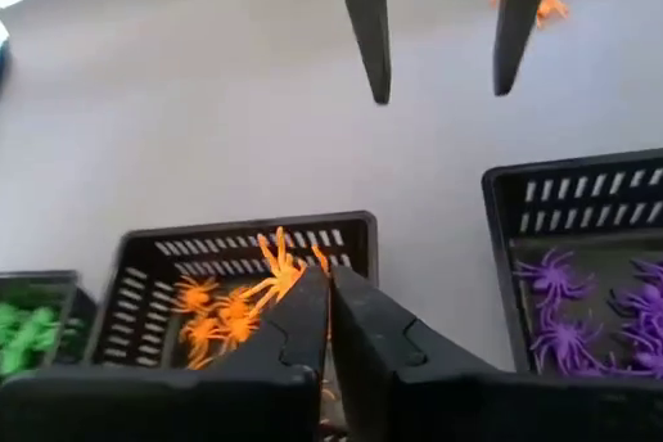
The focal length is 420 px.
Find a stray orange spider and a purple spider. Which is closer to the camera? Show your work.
Stray orange spider: pixel (554, 9), depth ≈ 30.3 cm
Purple spider: pixel (550, 275), depth ≈ 21.5 cm
Depths: 21.5 < 30.3
Closer to the camera: purple spider
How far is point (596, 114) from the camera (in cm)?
25.3
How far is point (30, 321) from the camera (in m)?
0.297
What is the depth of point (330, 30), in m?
0.373
